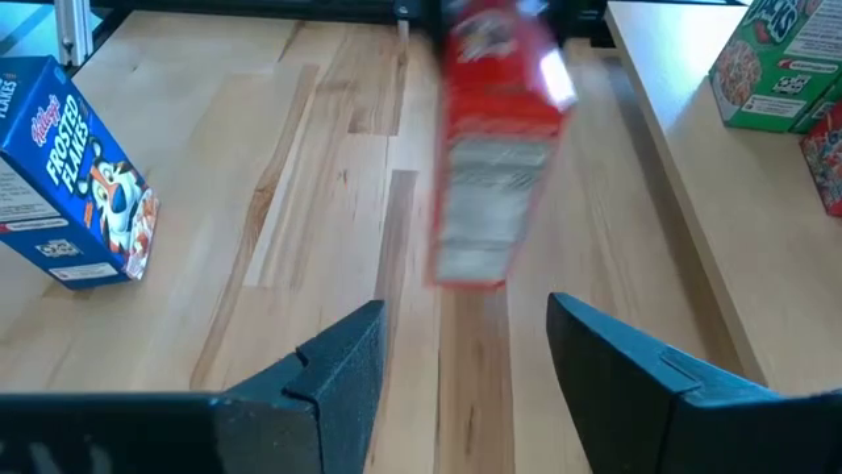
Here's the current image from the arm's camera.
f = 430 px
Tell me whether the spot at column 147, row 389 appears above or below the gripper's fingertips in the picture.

below

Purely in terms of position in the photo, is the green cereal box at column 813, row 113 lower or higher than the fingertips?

higher

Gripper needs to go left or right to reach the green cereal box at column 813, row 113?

right

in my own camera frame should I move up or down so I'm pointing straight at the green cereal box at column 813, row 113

up

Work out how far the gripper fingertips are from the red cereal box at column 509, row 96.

around 73 millimetres

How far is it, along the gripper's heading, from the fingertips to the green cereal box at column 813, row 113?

around 212 millimetres

